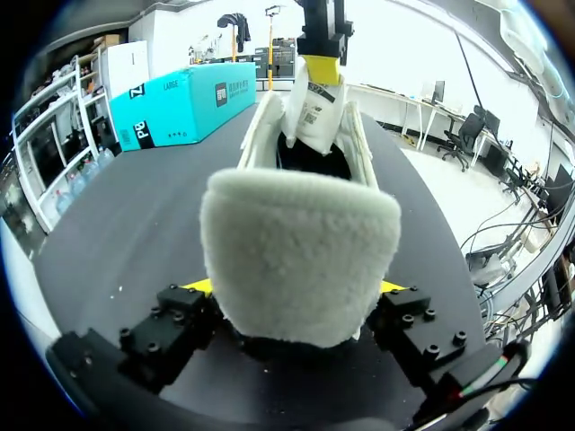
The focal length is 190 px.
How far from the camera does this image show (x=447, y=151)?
239.2 cm

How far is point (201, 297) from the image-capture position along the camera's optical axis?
69 millimetres

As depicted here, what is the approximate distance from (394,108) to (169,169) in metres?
3.42

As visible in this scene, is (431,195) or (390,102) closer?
(431,195)

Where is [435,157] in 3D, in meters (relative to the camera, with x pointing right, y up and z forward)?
(2.136, 0.794, 2.146)

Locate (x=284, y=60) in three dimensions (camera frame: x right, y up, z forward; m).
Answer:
(-0.105, 2.053, 1.986)

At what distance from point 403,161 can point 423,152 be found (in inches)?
107.56

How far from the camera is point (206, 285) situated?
0.276 ft

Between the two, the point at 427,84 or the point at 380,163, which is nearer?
the point at 380,163

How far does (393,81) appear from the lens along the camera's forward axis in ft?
7.06

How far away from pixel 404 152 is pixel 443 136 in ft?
4.72

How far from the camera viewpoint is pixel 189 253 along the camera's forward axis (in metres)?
0.15

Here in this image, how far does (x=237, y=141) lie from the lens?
0.32 m

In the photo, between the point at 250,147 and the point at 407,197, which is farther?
the point at 407,197

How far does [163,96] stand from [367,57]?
3.05 m

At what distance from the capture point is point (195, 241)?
0.520 feet

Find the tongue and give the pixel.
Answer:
(314, 108)

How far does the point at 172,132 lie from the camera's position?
0.31m
